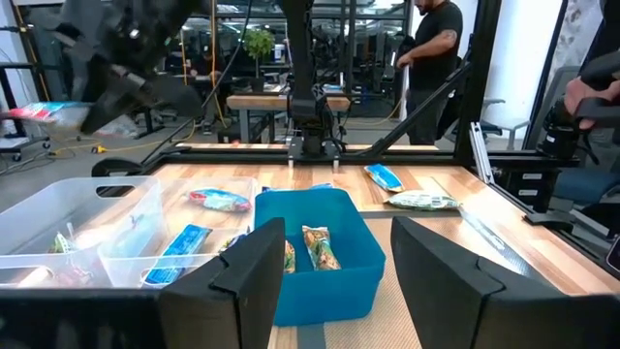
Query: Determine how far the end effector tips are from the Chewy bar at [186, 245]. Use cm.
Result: 32.5
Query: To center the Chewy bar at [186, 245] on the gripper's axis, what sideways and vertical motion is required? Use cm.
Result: 16.5 left, 15.3 down
